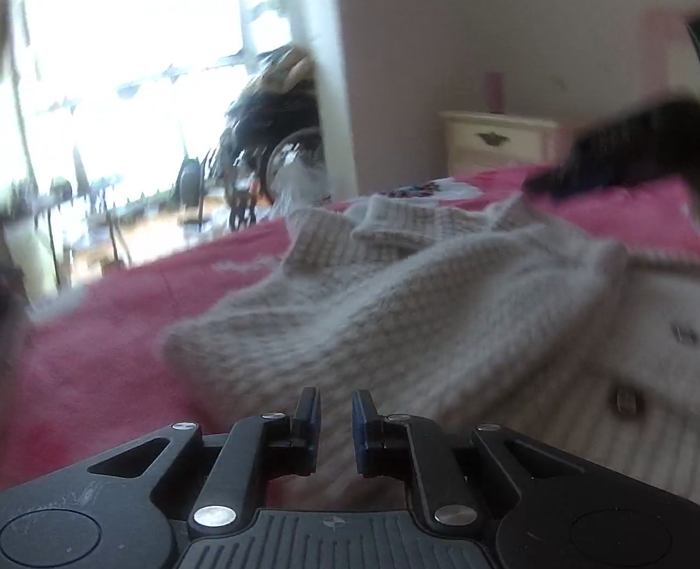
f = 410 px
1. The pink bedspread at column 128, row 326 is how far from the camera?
35.3 cm.
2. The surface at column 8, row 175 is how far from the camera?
134.9 cm.
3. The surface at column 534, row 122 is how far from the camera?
116.5 cm.
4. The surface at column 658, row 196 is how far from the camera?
60.7 cm.
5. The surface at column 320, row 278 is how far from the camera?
37.9 cm.
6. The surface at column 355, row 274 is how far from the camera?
37.7 cm.
